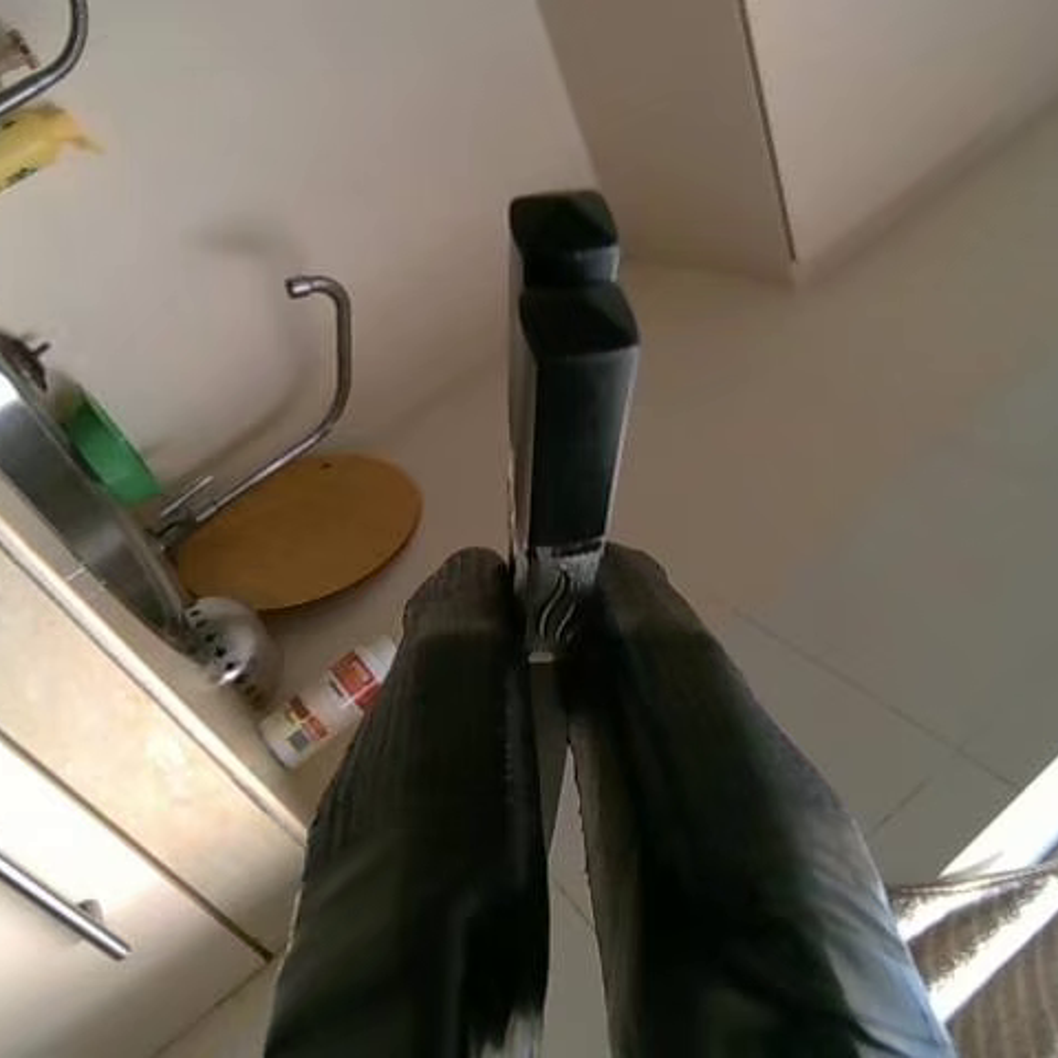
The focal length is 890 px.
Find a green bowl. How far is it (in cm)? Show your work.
Position in the image: (95, 435)
Opposite edges: (75, 410), (142, 498)
Apparent size = sqrt((142 - 75)**2 + (498 - 410)**2) = 111 px
True size ~ 11.3 cm
Distance from the camera = focal length * true size / apparent size = 890 * 11.3 / 111 = 90.6 cm
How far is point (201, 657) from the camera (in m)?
0.765
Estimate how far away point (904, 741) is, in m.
0.568
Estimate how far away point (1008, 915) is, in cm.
51.1
